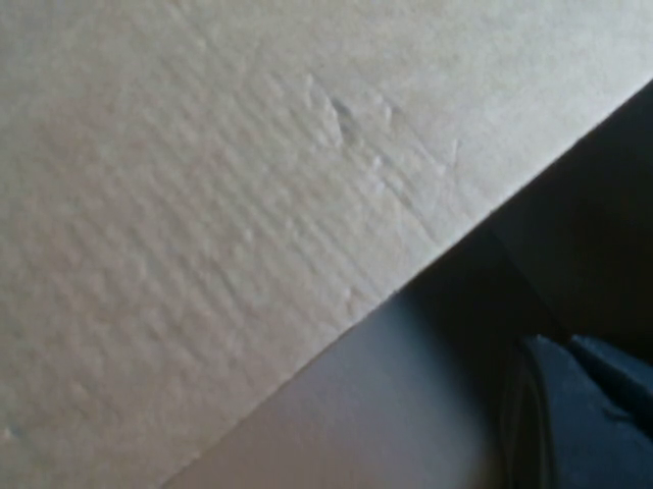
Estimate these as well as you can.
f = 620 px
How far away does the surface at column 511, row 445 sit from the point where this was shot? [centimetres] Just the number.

11.2

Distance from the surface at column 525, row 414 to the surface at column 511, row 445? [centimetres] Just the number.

1.3

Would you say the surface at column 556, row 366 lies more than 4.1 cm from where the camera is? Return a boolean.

true

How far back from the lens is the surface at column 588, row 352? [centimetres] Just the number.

10.7

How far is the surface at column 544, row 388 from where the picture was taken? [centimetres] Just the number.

9.4

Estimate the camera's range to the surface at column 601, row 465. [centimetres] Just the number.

7.5

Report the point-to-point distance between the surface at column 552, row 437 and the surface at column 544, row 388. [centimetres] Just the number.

1.4

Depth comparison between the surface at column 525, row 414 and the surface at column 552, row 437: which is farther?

surface at column 525, row 414

